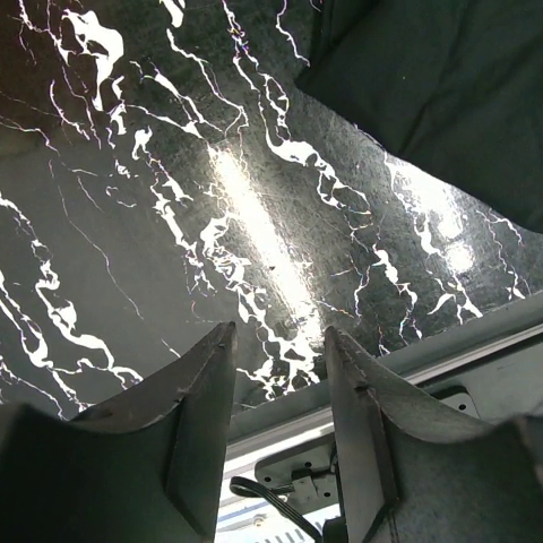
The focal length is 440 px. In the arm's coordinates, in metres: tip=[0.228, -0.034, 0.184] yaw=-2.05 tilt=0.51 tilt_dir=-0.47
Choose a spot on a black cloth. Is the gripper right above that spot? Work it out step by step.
Black cloth: at (513, 98)
Where the gripper would land: (284, 216)
Offset right in the picture ≈ 0.147 m
Offset up in the picture ≈ 0.082 m
Picture right, in the arm's axes = (cos(yaw), sin(yaw)) = (cos(-2.05), sin(-2.05)) = (-0.461, -0.887)
Picture up, in the arm's axes = (-sin(yaw), cos(yaw)) = (0.887, -0.461)
Move = offset right * picture right + offset up * picture up = 0.147 * (-0.461, -0.887) + 0.082 * (0.887, -0.461) = (0.005, -0.168) m
Target = tip + move = (0.228, -0.034) + (0.005, -0.168) = (0.233, -0.202) m
Length of the move = sqrt(0.005^2 + (-0.168)^2) = 0.168 m
Lined up (within 0.02 m)? 0.168 >= 0.02, so no
